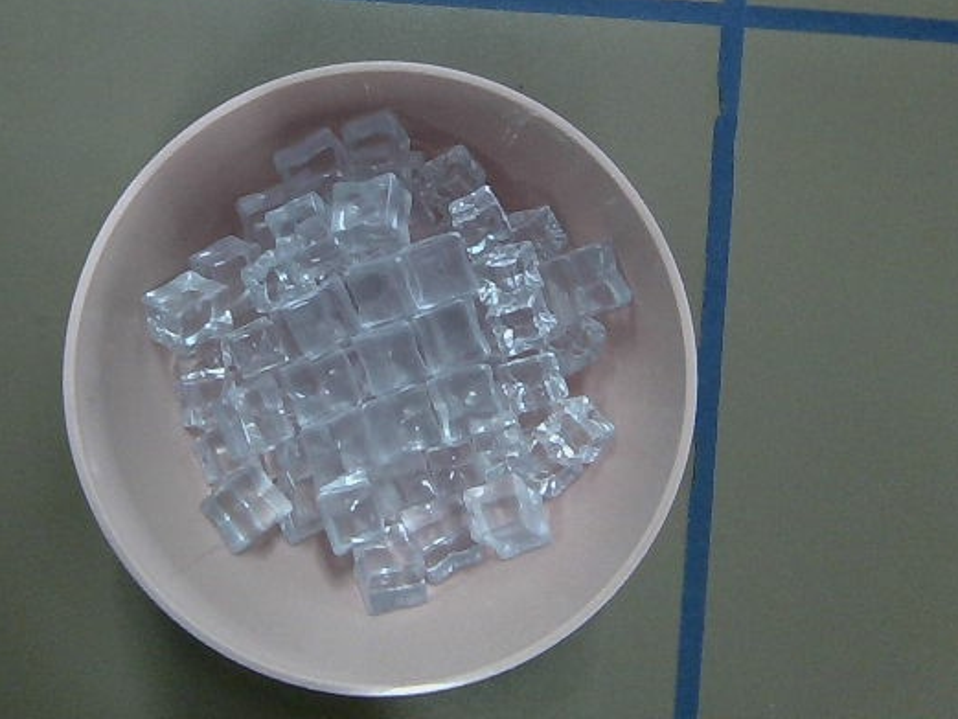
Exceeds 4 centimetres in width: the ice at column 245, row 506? Nope
